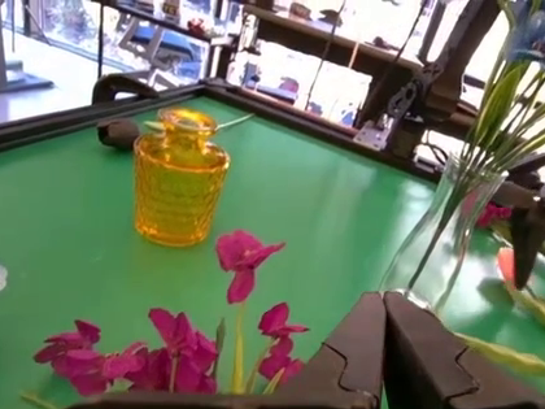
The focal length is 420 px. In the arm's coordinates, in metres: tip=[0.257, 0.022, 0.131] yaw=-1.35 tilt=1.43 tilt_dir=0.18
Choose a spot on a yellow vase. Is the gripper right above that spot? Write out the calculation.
Yellow vase: pixel (181, 166)
Where the gripper would land: below the image
Gap right in the image ≈ -0.111 m
Gap up in the image ≈ 0.224 m
Image right, in the arm's axes = (cos(yaw), sin(yaw)) = (cos(-1.35), sin(-1.35)) = (0.219, -0.976)
Image up, in the arm's axes = (-sin(yaw), cos(yaw)) = (0.976, 0.219)
Move = gap right × image right + gap up × image up = -0.111 × (0.219, -0.976) + 0.224 × (0.976, 0.219) = (0.194, 0.157) m
New position = tip + move = (0.257, 0.022) + (0.194, 0.157) = (0.451, 0.179) m
Distance to move = √(0.194² + 0.157²) = 0.250 m
Lined up (within 0.02 m)? 0.250 ≥ 0.02, so no
